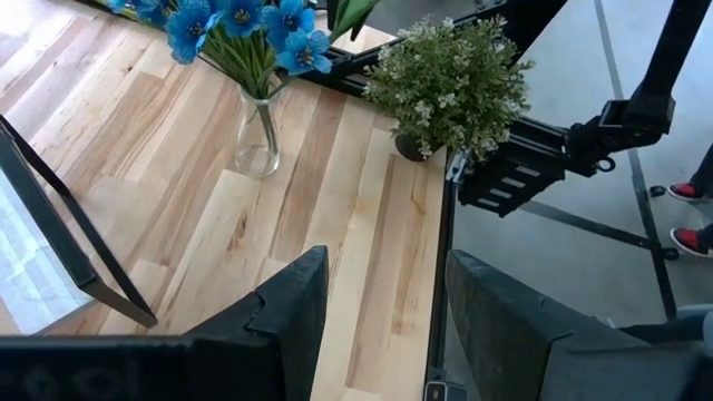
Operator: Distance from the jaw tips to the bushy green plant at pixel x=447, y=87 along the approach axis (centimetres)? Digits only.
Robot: 32.7
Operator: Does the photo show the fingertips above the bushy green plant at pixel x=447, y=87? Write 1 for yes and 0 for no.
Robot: 0
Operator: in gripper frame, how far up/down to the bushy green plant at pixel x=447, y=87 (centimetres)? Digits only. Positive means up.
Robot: 4.0
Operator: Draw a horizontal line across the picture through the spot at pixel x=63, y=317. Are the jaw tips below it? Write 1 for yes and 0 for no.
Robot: 0
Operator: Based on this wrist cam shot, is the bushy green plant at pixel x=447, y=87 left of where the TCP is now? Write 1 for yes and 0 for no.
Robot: 0
